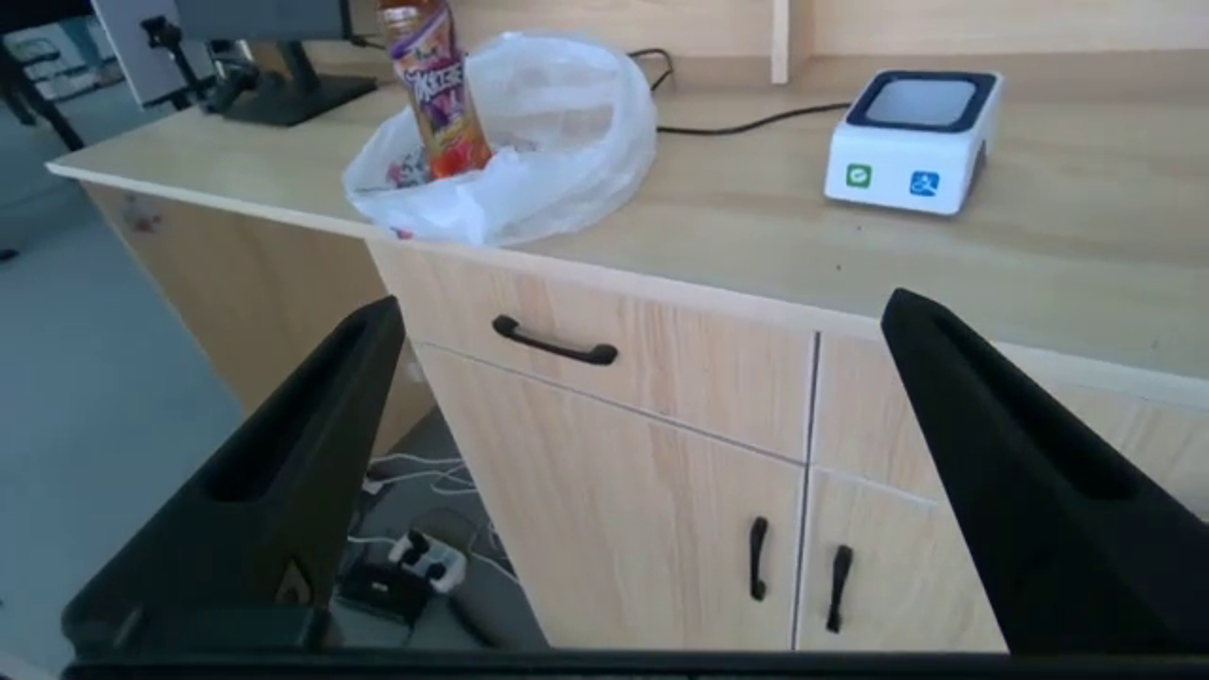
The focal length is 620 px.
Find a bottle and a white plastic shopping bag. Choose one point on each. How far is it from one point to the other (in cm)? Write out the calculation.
Bottle: at (429, 74), depth ~ 50.3 cm
White plastic shopping bag: at (560, 91), depth ~ 67.2 cm
Gap in the image plane ~ 10.8 cm
Depth gap = 67.2 - 50.3 = 16.9 cm
Straight-line distance = sqrt(gap in the image plane**2 + depth gap**2) = sqrt(10.8**2 + 16.9**2) = 20.1 cm
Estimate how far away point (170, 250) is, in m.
1.12
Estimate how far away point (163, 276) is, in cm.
112.6
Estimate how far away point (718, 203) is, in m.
0.51
